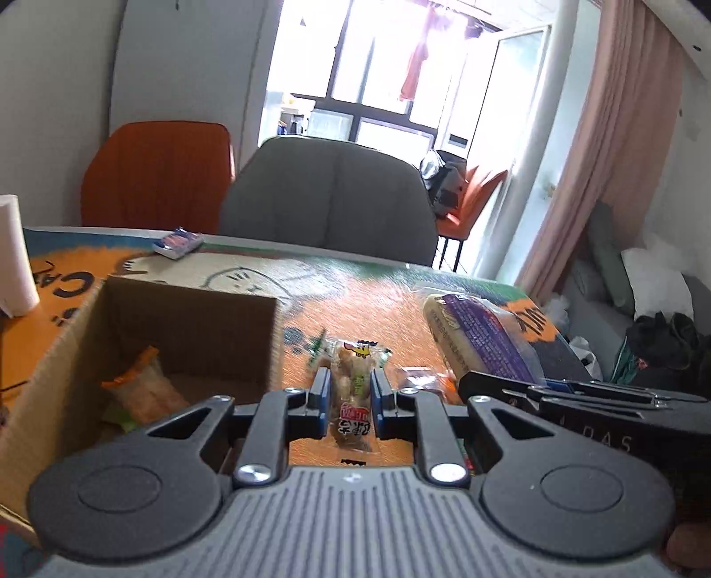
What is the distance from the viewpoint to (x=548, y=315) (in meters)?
1.70

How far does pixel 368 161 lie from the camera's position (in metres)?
0.69

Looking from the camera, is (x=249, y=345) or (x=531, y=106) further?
(x=531, y=106)

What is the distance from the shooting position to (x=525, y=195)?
164.0 cm

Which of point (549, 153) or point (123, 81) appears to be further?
point (549, 153)

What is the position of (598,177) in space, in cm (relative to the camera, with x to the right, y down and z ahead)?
(136.6, -67.9, 137.8)

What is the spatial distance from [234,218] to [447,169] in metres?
1.46

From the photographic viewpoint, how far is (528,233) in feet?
5.67

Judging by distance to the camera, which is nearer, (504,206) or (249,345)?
(249,345)

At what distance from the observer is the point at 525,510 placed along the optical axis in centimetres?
4.5

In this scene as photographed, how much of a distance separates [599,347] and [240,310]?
5.963 ft

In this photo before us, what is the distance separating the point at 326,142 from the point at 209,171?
0.30 metres

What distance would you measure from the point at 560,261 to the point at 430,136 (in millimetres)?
1833

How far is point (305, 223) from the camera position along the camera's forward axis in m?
0.70

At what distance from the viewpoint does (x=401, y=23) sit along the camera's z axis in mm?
2202

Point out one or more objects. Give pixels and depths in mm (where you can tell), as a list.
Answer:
- table (391,294): 479 mm
- small blue-and-white pack (178,242): 437 mm
- orange chair (156,174): 715 mm
- box (187,320): 236 mm
- orange-topped packet (142,391): 177 mm
- small clear nut pack (353,387)

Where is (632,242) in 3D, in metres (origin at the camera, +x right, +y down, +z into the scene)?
(1.868, -0.386, 1.610)

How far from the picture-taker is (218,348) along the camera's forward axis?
0.832ft
